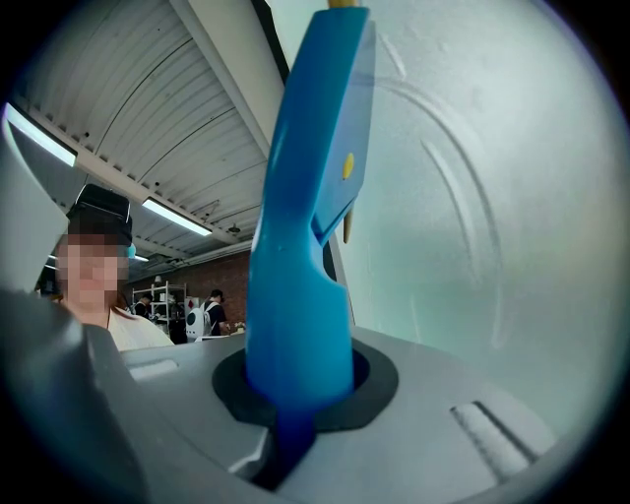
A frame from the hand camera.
Question: Which sits closer to the camera, the surface at 281,236 or the surface at 178,284, in this frame? Tell me briefly.
Answer: It looks like the surface at 281,236 is nearer.

Question: Which sits closer to the camera, the surface at 238,139 or the surface at 245,163, in this frame? Tell me briefly.
Answer: It looks like the surface at 238,139 is nearer.

Question: Which sits closer to the camera, the surface at 216,220 or the surface at 220,261, in this frame? Tell me briefly.
Answer: It looks like the surface at 216,220 is nearer.

Question: Camera-to-surface at 212,283 range? Tell me briefly.
Answer: About 3.17 m.

